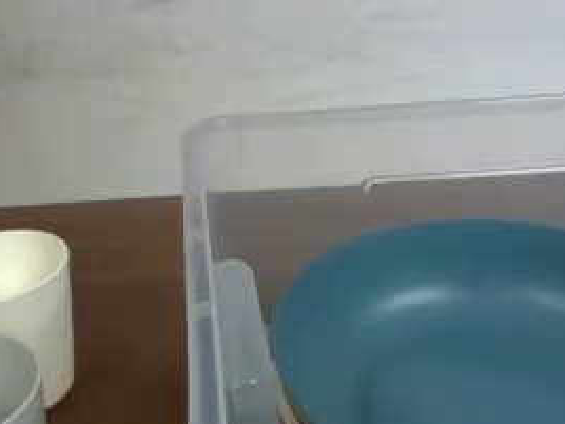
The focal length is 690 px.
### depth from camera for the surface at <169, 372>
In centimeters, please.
Maybe 39.1 centimeters.

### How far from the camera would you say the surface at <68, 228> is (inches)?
Close to 22.6 inches.

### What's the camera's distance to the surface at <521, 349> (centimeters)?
Approximately 35.9 centimeters.

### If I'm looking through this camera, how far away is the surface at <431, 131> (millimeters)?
Around 387 millimeters.

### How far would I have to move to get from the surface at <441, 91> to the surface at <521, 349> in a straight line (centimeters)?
It comes to 31.2 centimeters.

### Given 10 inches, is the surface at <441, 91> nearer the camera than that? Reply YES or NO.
NO

